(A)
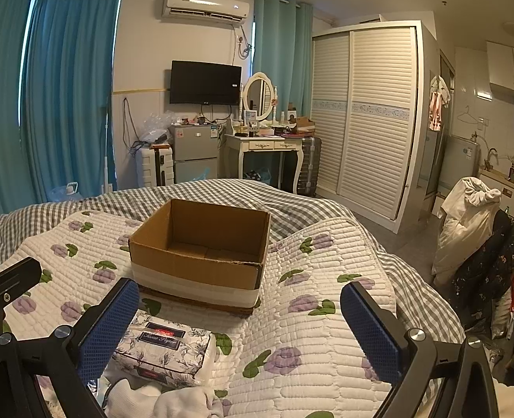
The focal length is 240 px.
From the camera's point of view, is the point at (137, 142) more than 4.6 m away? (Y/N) N
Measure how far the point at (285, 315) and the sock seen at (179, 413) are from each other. 0.21 m
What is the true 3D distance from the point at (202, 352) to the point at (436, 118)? 2.65 m
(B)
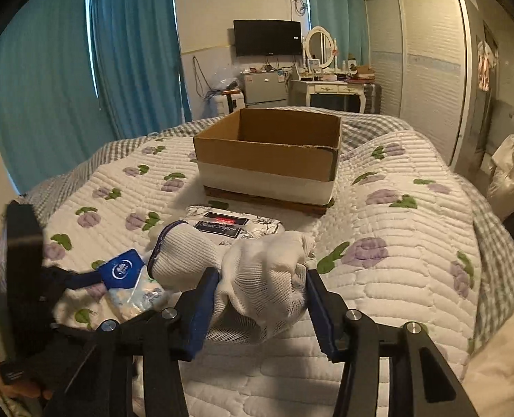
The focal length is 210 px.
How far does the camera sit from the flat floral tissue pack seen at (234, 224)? 0.22 m
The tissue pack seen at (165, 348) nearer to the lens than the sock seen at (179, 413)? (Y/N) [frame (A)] N
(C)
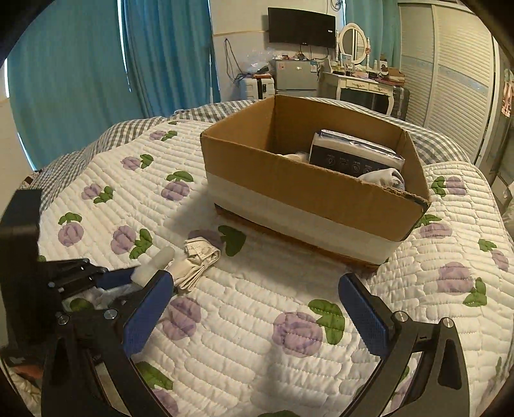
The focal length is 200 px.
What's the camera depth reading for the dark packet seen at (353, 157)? 0.21 m
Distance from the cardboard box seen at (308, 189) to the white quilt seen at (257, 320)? 0.12 m
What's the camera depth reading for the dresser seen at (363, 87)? 1.45 m
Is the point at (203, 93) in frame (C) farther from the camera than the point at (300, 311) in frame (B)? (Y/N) Y
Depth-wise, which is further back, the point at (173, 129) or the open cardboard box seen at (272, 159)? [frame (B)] the point at (173, 129)
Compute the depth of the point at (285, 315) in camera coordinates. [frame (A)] 0.32 m
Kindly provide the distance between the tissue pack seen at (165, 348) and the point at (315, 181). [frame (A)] 2.70 m
